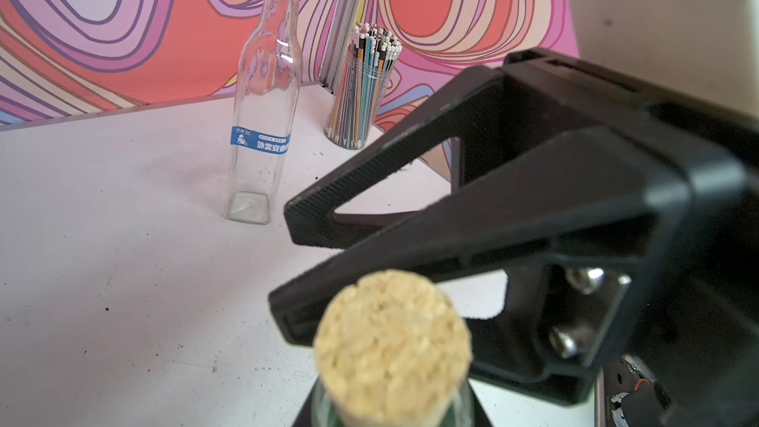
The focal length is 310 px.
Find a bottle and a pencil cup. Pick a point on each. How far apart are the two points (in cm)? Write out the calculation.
Bottle: pixel (268, 77), depth ≈ 28.1 cm
Pencil cup: pixel (361, 84), depth ≈ 51.7 cm
Difference in the image plane ≈ 9.9 cm
Depth difference = 51.7 - 28.1 = 23.6 cm
Straight-line distance = √(difference in the image plane² + depth difference²) = √(9.9² + 23.6²) = 25.6 cm
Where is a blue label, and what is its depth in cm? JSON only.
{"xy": [274, 145], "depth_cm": 31.7}
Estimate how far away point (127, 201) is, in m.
0.34
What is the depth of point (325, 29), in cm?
71.3
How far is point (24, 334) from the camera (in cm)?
23.3
